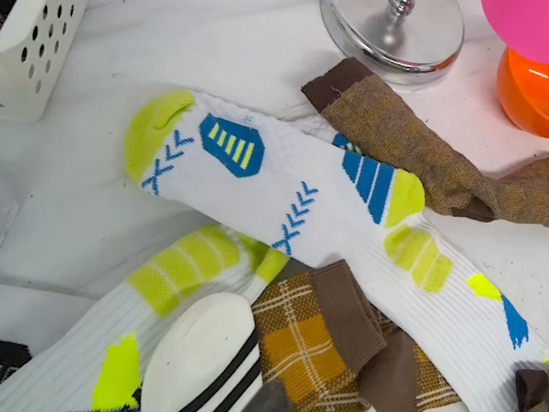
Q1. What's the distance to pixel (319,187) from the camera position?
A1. 0.305 m

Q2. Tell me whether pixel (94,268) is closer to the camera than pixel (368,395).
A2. no

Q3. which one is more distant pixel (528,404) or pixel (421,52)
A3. pixel (421,52)

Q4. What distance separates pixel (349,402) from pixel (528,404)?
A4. 0.124 m

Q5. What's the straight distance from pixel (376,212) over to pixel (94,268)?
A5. 0.176 m

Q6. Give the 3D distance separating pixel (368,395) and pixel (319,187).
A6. 0.128 m

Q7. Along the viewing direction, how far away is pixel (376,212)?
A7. 0.307 m

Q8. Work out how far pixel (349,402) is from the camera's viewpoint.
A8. 0.278 m

